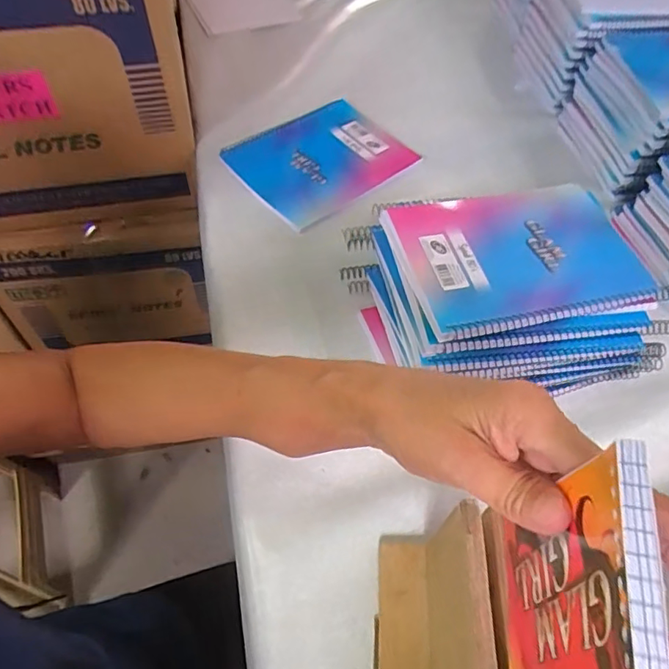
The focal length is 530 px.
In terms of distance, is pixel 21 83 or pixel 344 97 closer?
pixel 21 83

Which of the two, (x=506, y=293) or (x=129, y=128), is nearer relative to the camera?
(x=506, y=293)

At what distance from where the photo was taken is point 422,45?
795 millimetres

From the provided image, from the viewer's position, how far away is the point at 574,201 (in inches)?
19.94

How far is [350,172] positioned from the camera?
26.45 inches

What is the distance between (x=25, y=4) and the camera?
52.9cm

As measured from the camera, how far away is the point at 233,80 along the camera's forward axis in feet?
2.907

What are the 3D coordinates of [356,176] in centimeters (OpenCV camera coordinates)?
(2.8, -18.5, 66.8)

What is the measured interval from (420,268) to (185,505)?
995 millimetres

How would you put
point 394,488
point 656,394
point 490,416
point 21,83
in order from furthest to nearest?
point 21,83 → point 656,394 → point 394,488 → point 490,416

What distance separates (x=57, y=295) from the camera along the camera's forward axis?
801 millimetres

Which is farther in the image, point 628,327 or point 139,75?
point 139,75

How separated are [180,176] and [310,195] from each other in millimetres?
175

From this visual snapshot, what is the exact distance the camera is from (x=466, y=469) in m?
0.203

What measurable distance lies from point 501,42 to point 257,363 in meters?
0.779

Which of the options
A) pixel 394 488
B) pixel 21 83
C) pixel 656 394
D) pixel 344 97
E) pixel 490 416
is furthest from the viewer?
pixel 344 97

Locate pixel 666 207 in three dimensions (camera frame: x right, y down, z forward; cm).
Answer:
(35.3, -13.1, 57.5)

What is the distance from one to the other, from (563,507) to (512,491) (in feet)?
0.068

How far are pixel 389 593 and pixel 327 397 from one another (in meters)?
0.190

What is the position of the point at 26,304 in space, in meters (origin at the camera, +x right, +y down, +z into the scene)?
(-0.450, -0.039, 0.799)

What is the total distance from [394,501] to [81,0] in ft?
1.734

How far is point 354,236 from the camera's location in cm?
52.5

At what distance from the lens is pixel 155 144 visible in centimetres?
66.8
